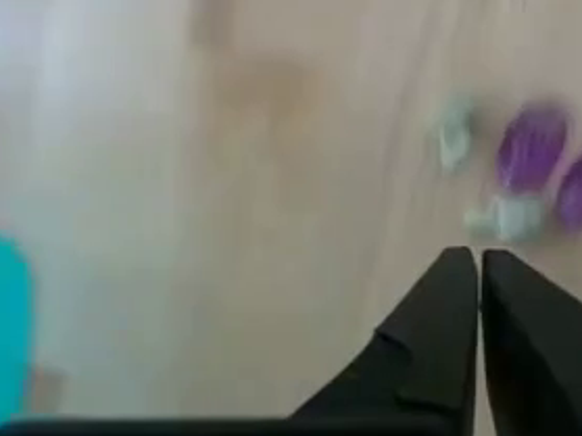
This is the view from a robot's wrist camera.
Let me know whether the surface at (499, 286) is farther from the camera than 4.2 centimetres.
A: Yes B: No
A
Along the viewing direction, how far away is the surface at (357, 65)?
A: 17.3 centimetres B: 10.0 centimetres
A
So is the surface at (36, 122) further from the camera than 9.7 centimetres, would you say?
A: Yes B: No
A
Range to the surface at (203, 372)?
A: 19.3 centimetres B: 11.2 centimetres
A
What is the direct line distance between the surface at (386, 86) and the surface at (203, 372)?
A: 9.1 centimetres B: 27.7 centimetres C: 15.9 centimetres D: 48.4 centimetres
A
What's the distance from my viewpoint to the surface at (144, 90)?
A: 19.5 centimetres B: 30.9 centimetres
A
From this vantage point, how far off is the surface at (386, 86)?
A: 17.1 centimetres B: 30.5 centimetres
A
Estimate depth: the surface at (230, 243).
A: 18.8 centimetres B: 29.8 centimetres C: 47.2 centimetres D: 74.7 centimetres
A
